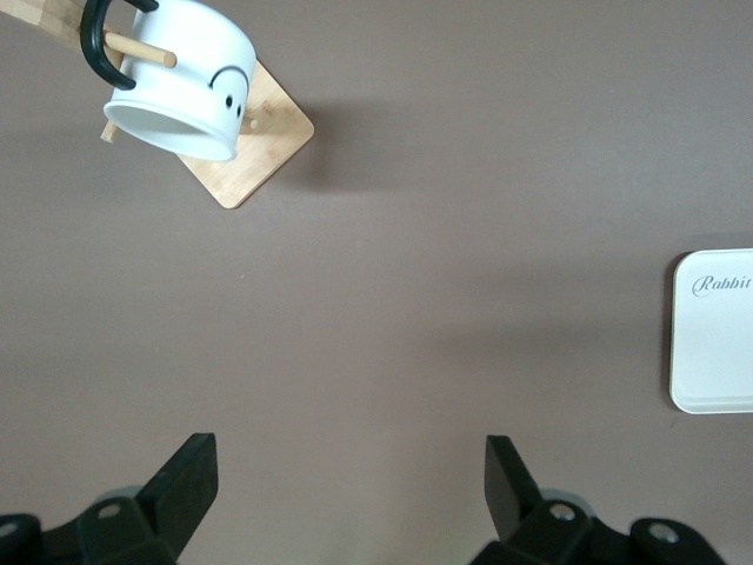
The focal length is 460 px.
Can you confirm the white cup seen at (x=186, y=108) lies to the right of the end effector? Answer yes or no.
no
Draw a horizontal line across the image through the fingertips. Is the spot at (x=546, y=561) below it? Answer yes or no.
Yes.
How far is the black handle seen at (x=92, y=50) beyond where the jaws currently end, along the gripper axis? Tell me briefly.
The black handle seen at (x=92, y=50): 12.3 centimeters.
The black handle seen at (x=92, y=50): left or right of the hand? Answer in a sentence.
The answer is left.
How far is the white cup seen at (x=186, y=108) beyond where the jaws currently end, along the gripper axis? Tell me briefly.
Estimated 15.1 centimeters.
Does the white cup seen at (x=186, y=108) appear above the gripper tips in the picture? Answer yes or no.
Yes.
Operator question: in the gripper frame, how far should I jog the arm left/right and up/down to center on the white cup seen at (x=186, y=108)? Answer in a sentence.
You'd move 11.8 centimeters to the left and 16.8 centimeters up.
